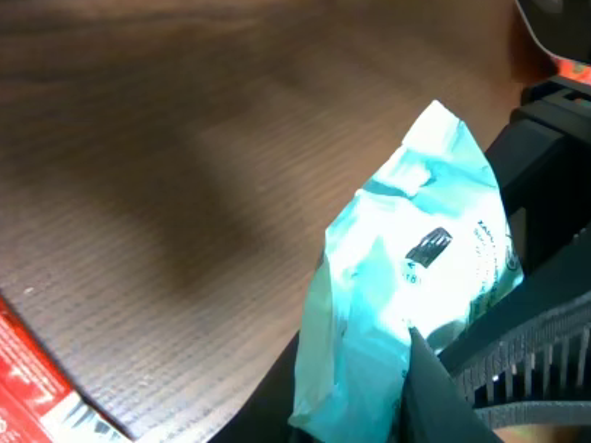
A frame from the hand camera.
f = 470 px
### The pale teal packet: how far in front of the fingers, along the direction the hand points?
0.6 cm

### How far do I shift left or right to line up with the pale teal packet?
1.4 cm to the right

